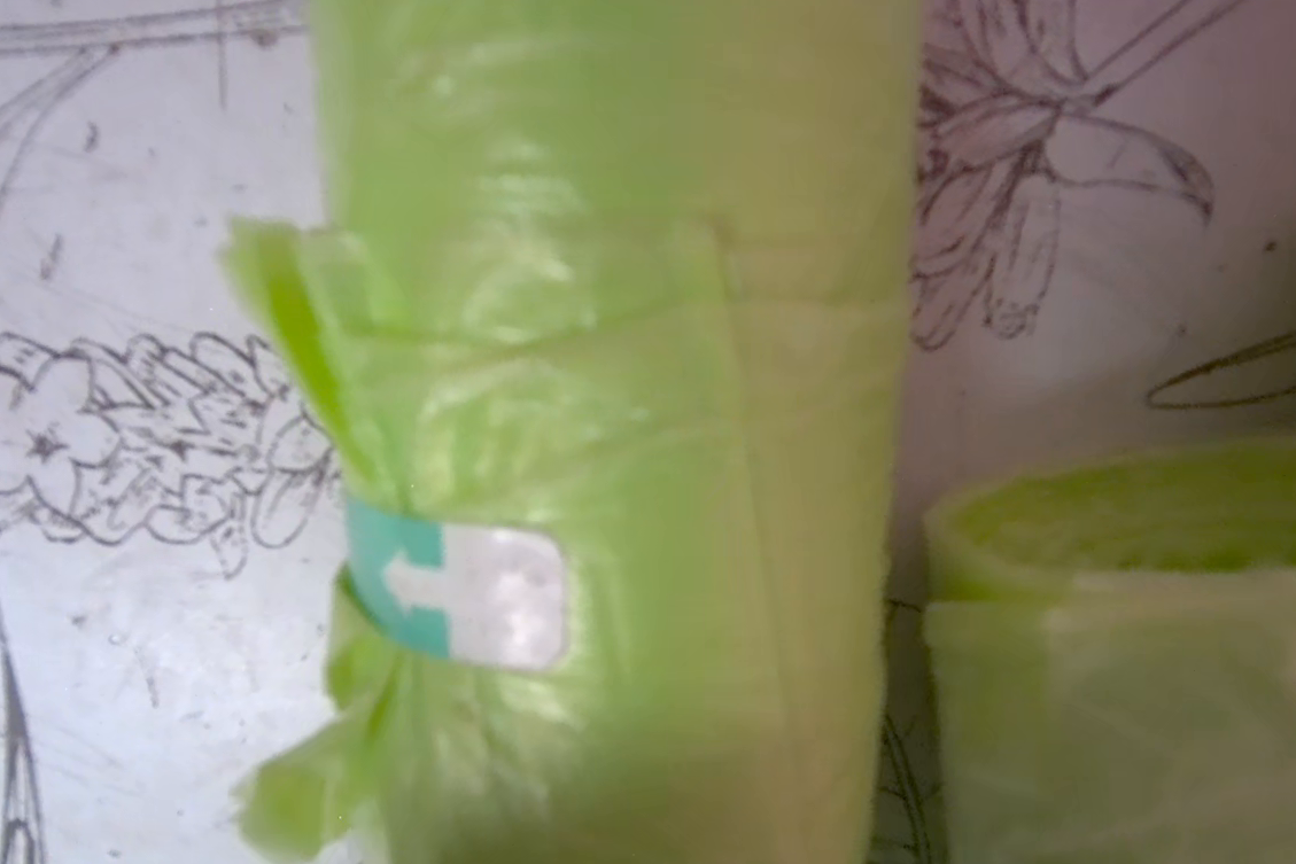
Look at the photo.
Query: What would you say the width of the teal label is in inches? Leave out the unit.
Result: 0.4
Query: Give me the range from the camera to the teal label. Answer in inches. Leave out the unit.
Result: 2.3
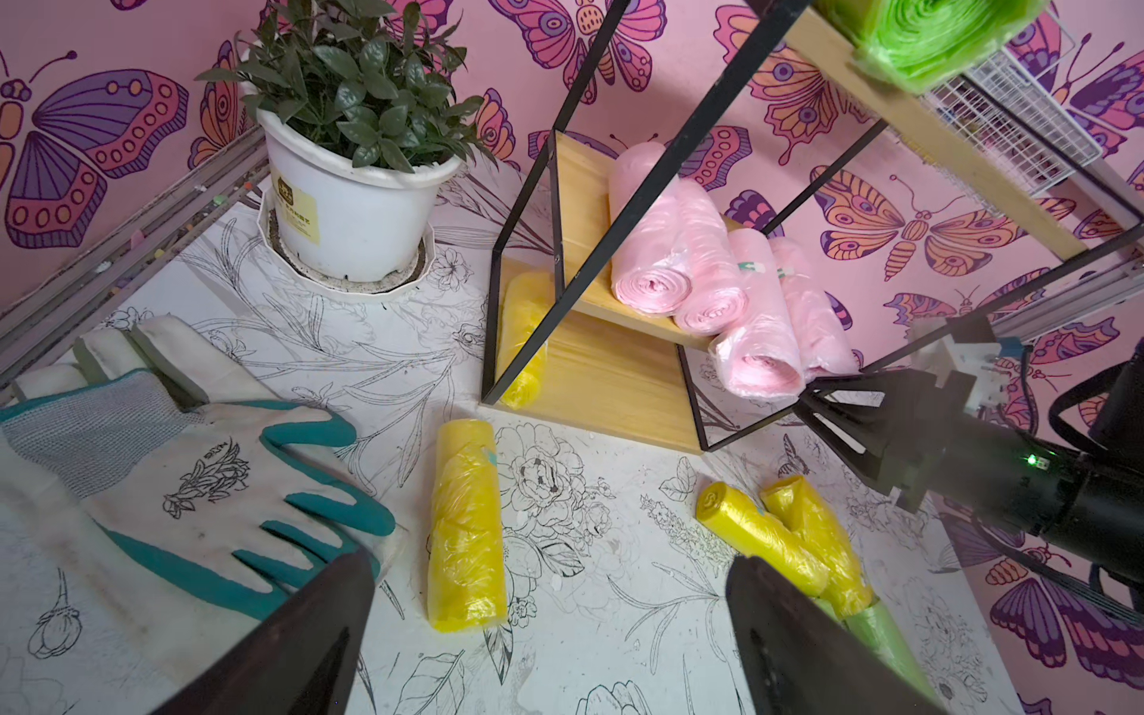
Query: What would you say the width of the lone yellow roll is in inches? Leave out the unit.
Result: 2.0
Query: Give me the range from the camera to the work glove. Answer in inches. Leave out the unit.
Result: 9.9
